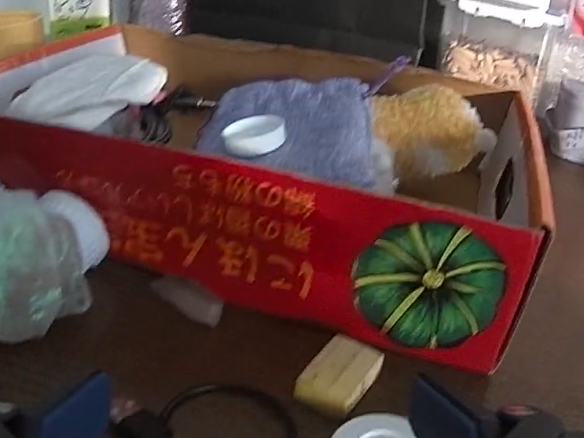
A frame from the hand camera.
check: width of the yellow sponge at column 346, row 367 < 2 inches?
yes
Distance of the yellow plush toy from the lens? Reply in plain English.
The camera sees the yellow plush toy at a depth of 12.7 inches.
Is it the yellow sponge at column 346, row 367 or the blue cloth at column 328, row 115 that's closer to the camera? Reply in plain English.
Of the yellow sponge at column 346, row 367 and the blue cloth at column 328, row 115, the shallower in depth is the yellow sponge.
